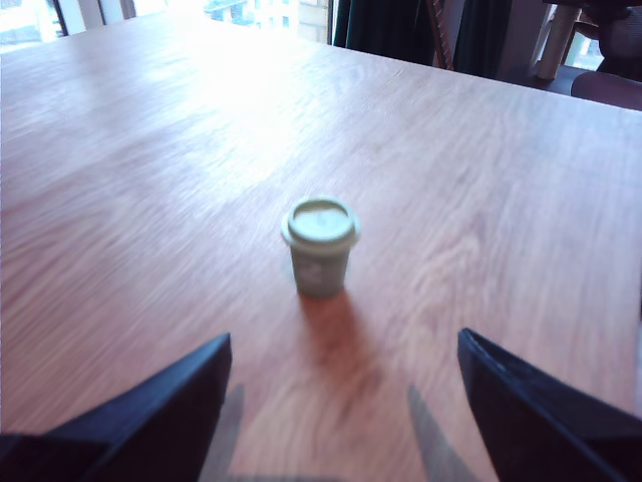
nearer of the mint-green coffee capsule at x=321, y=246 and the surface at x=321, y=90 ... The mint-green coffee capsule at x=321, y=246
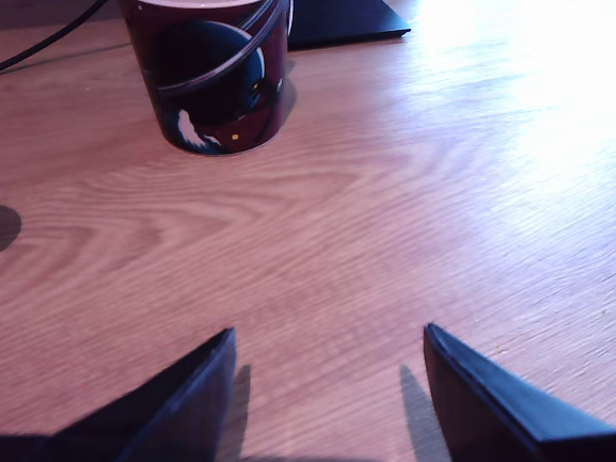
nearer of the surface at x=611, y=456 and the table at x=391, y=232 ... The surface at x=611, y=456
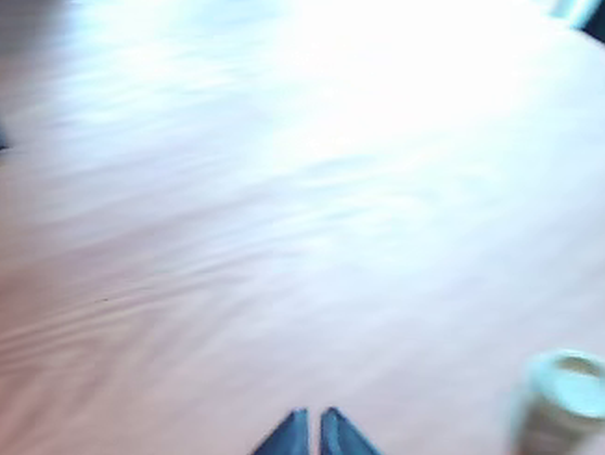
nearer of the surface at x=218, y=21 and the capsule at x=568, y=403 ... The capsule at x=568, y=403
